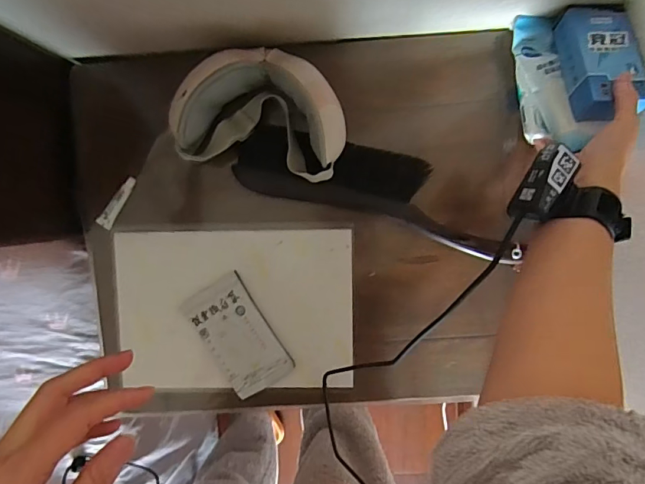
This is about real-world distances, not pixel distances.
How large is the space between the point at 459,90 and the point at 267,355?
40.2cm

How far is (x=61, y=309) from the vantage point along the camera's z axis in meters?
0.68

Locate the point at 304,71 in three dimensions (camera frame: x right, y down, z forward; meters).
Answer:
(-0.020, -0.183, 0.481)

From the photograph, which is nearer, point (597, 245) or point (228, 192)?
point (597, 245)

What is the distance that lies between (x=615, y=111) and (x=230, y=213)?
1.391 ft

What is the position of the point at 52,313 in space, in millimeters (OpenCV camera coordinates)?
(-405, 107, 677)

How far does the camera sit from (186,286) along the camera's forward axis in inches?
22.29

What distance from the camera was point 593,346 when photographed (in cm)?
32.7

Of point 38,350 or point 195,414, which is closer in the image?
point 38,350

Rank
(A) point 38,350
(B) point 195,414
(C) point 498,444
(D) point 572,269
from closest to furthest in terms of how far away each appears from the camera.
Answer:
(C) point 498,444 < (D) point 572,269 < (A) point 38,350 < (B) point 195,414

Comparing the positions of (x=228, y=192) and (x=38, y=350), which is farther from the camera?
(x=38, y=350)

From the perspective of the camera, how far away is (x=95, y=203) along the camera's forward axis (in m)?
0.58

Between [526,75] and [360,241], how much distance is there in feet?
0.87

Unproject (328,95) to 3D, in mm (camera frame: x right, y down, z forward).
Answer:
(7, -157, 482)

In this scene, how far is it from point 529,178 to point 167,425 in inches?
30.50

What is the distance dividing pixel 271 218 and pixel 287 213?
0.02 metres

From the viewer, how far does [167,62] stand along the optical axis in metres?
0.63

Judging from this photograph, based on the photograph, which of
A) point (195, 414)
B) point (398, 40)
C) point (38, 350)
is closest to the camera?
point (398, 40)

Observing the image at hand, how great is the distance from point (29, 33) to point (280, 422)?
1060 millimetres

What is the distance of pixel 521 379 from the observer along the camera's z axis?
0.33 m

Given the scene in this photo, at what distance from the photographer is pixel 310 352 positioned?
0.57 metres

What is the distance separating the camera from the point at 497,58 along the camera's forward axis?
1.751 feet

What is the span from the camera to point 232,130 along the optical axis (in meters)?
0.53
